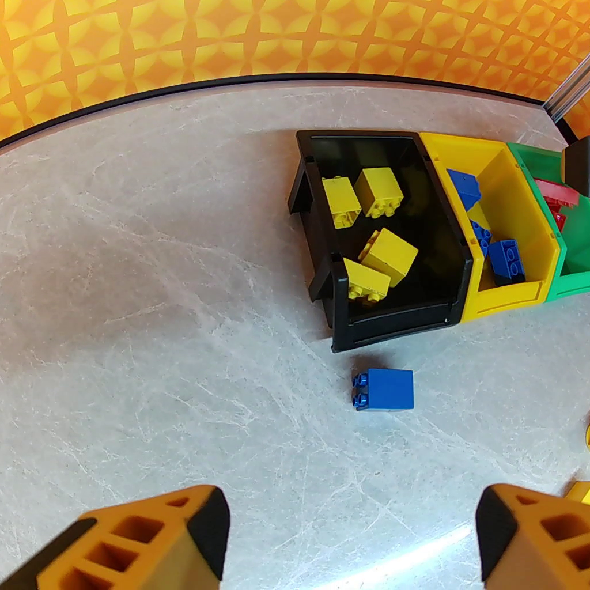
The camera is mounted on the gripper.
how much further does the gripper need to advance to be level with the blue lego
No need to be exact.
17 cm.
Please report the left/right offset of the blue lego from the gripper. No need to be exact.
4 cm to the right.
